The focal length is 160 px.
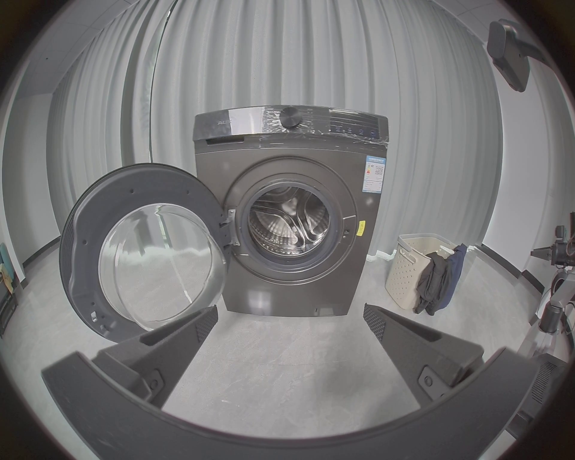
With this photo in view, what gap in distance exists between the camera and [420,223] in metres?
1.129

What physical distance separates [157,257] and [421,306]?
1082mm

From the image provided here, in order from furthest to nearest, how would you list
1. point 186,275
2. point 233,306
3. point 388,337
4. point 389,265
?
point 389,265 > point 233,306 > point 186,275 > point 388,337

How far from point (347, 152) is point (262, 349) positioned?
0.790 metres

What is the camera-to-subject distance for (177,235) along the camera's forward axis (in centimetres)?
32.7

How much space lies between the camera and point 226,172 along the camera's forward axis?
0.437 meters

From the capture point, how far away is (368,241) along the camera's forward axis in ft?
1.681

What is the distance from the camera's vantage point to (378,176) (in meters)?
0.422

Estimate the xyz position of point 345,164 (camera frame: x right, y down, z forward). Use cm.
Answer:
(16.9, -18.8, 41.3)

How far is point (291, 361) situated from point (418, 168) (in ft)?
4.887

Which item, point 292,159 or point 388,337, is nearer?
point 388,337

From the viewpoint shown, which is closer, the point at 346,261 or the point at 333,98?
the point at 346,261

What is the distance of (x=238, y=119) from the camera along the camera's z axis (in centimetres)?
36.7

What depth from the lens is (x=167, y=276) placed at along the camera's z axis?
31.9 cm

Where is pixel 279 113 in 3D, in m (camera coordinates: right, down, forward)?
(-0.019, -0.309, 0.352)

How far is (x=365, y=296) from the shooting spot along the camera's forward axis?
81.2 cm

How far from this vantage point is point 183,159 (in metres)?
0.892

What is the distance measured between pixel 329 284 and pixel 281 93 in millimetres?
1098

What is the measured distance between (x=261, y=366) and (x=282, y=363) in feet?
0.271

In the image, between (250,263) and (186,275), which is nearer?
(186,275)

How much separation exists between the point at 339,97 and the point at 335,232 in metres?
0.857

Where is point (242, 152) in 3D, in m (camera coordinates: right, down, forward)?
(-0.128, -0.222, 0.408)

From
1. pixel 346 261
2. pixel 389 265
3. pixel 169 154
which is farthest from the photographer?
pixel 389 265
